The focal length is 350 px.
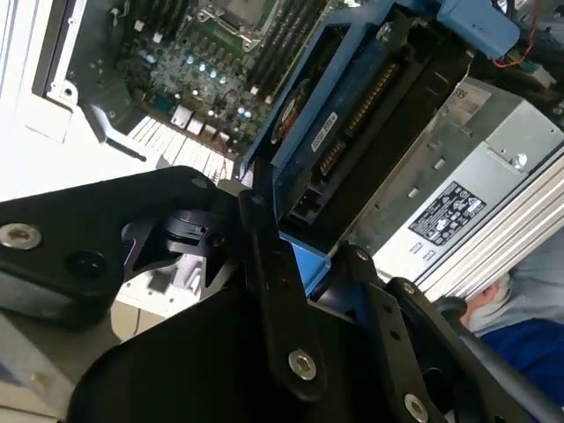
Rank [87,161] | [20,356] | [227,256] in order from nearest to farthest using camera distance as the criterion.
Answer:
[20,356], [227,256], [87,161]

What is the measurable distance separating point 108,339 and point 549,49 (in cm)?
41.8

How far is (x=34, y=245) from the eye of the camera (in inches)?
2.57

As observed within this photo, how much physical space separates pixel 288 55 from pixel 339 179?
32.2cm

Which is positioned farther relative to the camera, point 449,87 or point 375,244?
point 375,244

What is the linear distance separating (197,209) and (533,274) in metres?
1.113

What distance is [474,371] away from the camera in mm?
90

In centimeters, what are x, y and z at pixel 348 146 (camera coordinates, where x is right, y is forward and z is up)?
(2.4, 12.3, 2.2)

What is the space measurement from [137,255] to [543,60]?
413mm

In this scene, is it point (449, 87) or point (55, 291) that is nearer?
point (55, 291)

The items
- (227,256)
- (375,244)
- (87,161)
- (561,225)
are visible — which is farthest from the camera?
(561,225)

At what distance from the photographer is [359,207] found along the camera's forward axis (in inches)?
5.05

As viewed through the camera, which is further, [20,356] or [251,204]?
[251,204]

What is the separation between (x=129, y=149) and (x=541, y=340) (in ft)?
3.058

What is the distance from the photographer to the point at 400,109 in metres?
0.116

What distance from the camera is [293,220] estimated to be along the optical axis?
0.433ft

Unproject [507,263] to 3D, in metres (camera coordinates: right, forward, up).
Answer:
(0.411, 0.627, -0.099)

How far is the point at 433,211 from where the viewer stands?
1.143 ft

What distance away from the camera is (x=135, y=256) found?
0.092m

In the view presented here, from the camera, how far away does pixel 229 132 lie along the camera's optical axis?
0.444 meters

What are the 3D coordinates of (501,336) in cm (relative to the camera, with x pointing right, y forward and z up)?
(53.7, 83.7, -30.7)

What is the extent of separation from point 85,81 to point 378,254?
0.327 metres

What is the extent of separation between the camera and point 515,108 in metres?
0.297
